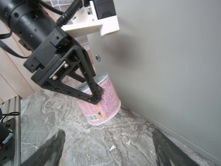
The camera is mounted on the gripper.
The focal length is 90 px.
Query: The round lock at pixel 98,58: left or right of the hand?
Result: Left
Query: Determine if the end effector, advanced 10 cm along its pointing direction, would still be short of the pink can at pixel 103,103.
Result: No
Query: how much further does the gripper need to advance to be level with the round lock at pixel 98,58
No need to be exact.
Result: 30 cm
